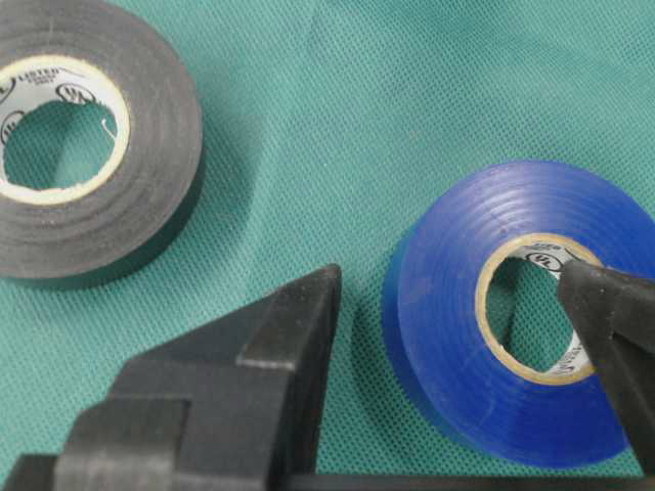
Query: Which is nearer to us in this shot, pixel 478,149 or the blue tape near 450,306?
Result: the blue tape near 450,306
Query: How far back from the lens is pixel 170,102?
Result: 6.1in
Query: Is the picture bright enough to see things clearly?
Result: Yes, the lighting is even and bright enough to see things clearly.
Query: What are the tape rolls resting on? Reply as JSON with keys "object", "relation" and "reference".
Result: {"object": "tape rolls", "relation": "on", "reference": "green fabric"}
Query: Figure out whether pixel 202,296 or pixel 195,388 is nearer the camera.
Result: pixel 195,388
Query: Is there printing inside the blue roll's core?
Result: Yes, there is printing on the inside of the blue roll's core.
